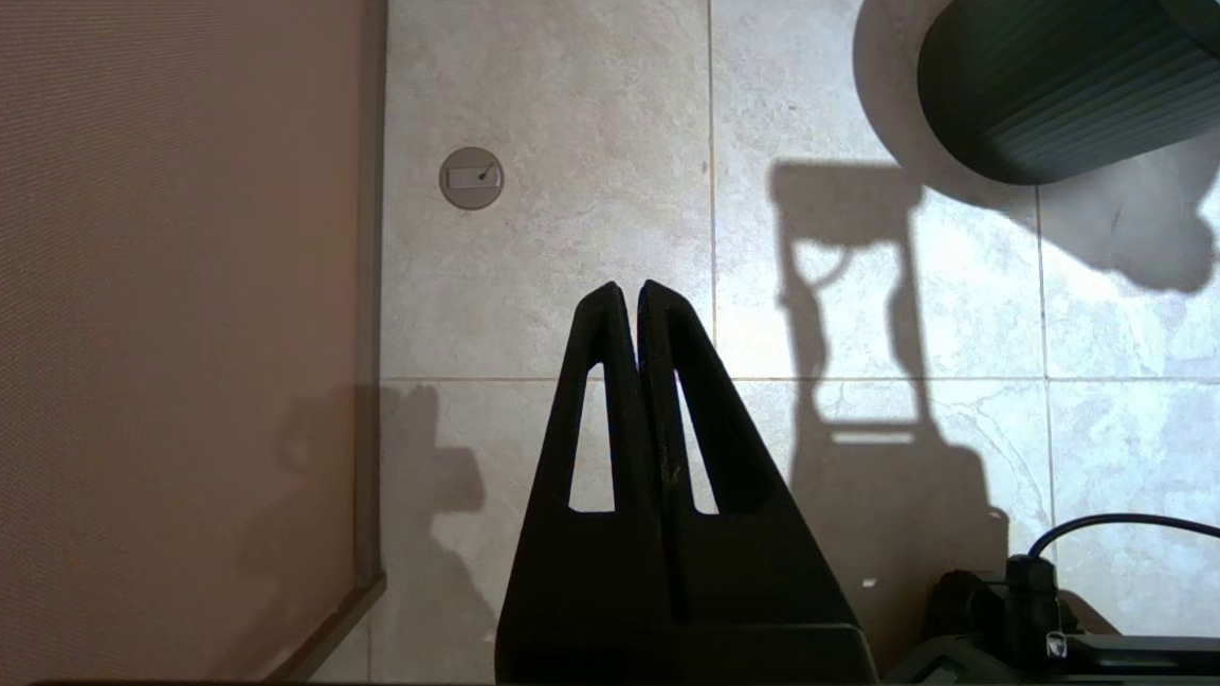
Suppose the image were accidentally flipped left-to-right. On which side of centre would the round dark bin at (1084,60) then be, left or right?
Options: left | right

left

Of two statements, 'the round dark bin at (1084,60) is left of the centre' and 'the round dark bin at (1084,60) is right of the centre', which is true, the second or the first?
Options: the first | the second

the second

